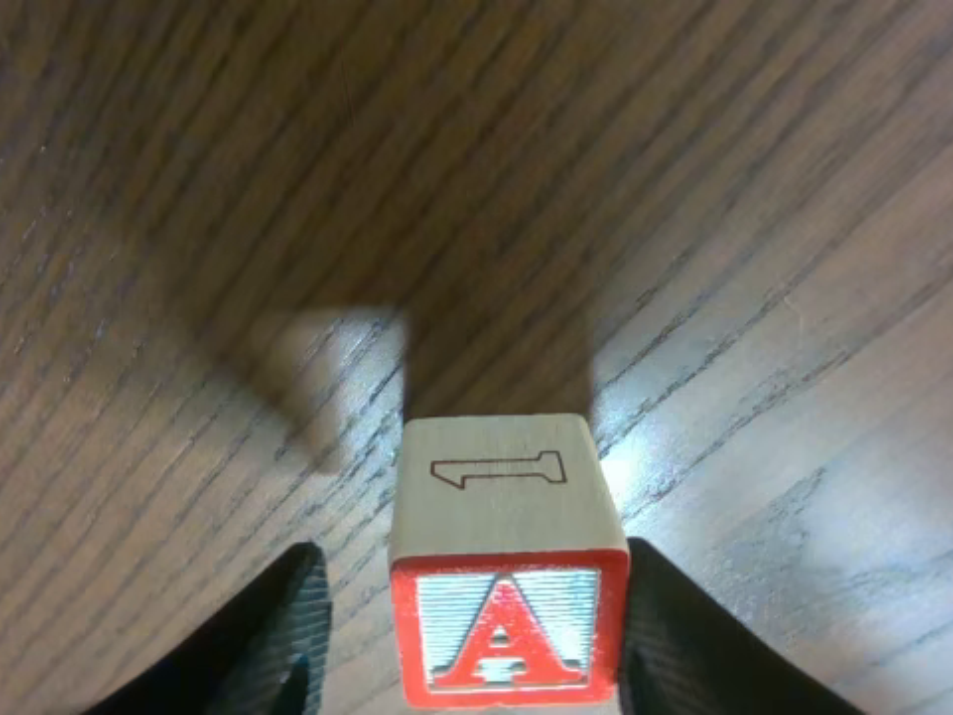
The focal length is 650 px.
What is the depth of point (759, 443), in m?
0.104
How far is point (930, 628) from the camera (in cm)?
12.6
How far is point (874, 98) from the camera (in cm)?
8.0
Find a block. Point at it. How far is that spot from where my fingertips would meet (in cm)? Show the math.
Where the fingertips would meet: at (459, 591), depth ≈ 9.5 cm
Block: at (509, 557), depth ≈ 7.7 cm
Ahead = object depth - fingertip depth = 7.7 - 9.5 = -1.8 cm
Right of the fingertips ≈ 0.6 cm
Down from the fingertips ≈ -1.1 cm
Distance = √(ahead² + right² + down²) = √((-1.8)² + 0.6² + (-1.1)²) = 2.2 cm
